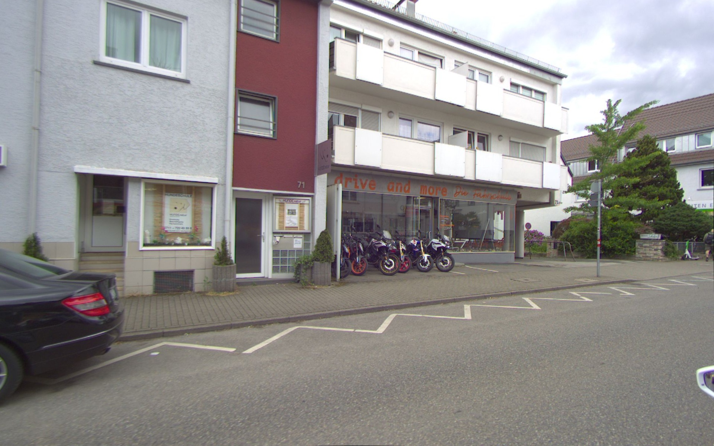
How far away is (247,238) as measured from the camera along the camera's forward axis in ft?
37.2

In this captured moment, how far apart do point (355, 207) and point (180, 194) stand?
11.9m

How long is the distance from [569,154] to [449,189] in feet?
95.6

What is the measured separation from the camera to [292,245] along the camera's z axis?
9.70 m

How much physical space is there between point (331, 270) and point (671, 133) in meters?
32.9

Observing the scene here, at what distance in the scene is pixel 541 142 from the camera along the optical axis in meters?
19.0

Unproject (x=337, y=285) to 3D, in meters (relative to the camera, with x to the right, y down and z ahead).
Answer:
(-0.52, 1.36, 8.56)

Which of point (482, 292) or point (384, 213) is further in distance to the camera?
point (384, 213)

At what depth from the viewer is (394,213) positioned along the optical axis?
21.0 meters

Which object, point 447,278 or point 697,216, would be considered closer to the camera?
point 447,278

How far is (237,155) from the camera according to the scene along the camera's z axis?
8.70m

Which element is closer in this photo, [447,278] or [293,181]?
[293,181]

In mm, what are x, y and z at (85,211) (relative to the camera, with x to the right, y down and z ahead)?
(-6240, -308, 8338)

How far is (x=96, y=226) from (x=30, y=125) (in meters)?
2.50

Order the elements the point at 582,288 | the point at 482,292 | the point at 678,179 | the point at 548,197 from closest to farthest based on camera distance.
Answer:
the point at 482,292 → the point at 582,288 → the point at 548,197 → the point at 678,179

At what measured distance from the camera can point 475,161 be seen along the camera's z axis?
14.7 metres

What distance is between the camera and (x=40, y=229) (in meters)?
6.88

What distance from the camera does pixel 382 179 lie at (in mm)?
13801

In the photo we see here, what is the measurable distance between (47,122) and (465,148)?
12682 millimetres

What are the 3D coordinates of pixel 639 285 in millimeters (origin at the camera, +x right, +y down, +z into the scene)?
(8048, 1648, 10549)

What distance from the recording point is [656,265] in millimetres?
15596

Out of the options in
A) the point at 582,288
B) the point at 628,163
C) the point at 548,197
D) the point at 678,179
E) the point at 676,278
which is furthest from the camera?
the point at 678,179

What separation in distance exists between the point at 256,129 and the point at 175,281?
12.6 ft
